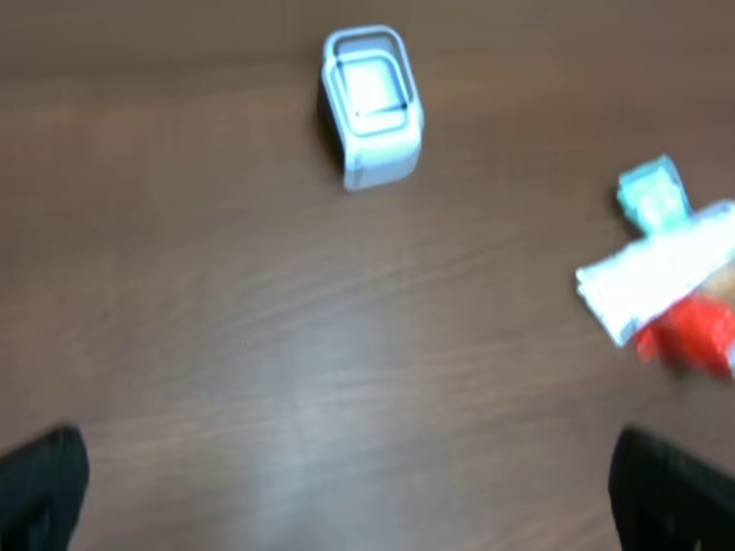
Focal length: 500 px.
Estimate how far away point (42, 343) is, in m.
0.438
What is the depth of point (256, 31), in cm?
63.7
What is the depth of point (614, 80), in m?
0.700
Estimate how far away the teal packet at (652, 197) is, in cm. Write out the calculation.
Physical span ≈ 8.3 cm
Edge pixels: (639, 167), (667, 229)
Apparent span = √((667 - 639)² + (229 - 167)²) = 68 px
Distance = focal length · physical span / apparent span = 500 · 8.3 / 68 = 61.0 cm
